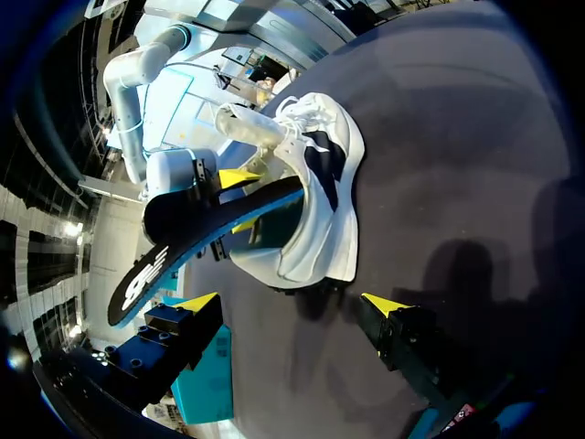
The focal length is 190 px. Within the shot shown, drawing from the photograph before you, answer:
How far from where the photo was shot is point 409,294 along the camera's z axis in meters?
0.147

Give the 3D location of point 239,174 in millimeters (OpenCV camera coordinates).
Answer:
(-49, -48, 177)

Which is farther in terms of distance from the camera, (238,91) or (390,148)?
(238,91)

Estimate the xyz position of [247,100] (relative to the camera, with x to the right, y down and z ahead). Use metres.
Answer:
(-0.702, -1.984, 2.588)

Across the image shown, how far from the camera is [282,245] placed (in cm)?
16.3

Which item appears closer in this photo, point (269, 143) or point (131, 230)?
point (269, 143)

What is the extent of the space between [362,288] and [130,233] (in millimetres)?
6655

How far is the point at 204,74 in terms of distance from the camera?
85.58 inches

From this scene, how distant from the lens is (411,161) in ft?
0.559

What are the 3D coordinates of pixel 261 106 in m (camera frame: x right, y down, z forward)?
(-0.390, -1.568, 2.225)

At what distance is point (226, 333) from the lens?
369mm

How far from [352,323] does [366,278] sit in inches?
2.07

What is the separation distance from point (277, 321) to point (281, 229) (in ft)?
0.570

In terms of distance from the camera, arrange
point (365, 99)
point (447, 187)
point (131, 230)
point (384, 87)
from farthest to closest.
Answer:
point (131, 230) > point (365, 99) > point (384, 87) > point (447, 187)

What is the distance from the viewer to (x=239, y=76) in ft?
7.130

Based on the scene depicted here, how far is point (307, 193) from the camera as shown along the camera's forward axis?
0.166 meters

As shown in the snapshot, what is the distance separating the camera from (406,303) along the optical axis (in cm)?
14.6

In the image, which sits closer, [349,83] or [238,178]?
[238,178]

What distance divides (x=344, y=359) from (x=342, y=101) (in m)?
0.374

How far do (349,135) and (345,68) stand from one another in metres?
0.218

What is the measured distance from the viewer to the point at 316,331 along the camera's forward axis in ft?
0.705

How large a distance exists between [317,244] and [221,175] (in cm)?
11.9

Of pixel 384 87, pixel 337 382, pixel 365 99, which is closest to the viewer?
pixel 337 382
